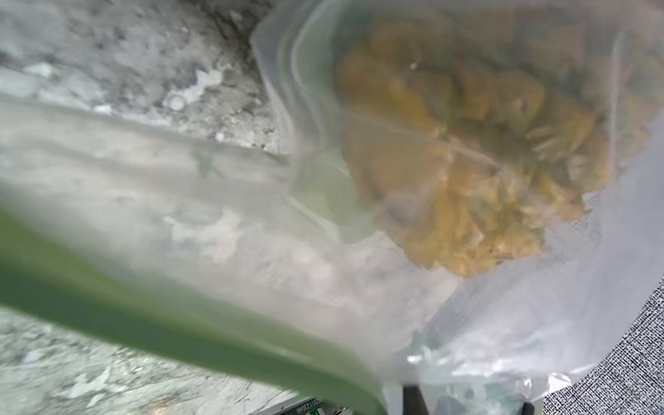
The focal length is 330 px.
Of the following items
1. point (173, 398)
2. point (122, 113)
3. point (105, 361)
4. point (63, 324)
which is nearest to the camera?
point (122, 113)

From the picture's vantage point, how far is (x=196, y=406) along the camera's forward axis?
0.234 m

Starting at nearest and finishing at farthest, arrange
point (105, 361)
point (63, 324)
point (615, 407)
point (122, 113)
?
point (122, 113)
point (63, 324)
point (105, 361)
point (615, 407)

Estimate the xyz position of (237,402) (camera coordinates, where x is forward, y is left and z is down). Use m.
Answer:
(0.273, 0.071, 0.143)

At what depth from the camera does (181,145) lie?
117 millimetres

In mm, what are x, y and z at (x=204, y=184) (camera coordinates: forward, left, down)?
(128, 44, -8)

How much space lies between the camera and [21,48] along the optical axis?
84mm

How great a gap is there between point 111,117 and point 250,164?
0.142 ft

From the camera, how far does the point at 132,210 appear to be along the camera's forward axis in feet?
0.402

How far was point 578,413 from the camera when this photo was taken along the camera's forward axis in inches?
18.57

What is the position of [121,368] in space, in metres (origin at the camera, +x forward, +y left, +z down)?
(0.168, 0.095, 0.069)

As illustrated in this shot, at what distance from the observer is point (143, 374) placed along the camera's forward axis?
0.593ft

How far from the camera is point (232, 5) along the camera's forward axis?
9.9 cm

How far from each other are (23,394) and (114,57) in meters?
0.130

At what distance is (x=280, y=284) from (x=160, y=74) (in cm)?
10.0

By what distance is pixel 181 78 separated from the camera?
0.104 metres

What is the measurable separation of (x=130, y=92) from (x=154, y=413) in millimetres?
186

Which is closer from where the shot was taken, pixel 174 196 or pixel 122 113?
pixel 122 113

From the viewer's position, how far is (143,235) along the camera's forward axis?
13.0 centimetres

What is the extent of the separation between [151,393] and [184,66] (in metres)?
0.171

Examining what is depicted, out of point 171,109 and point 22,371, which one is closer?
point 171,109

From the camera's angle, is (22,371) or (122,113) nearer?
(122,113)

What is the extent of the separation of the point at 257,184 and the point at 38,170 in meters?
0.061
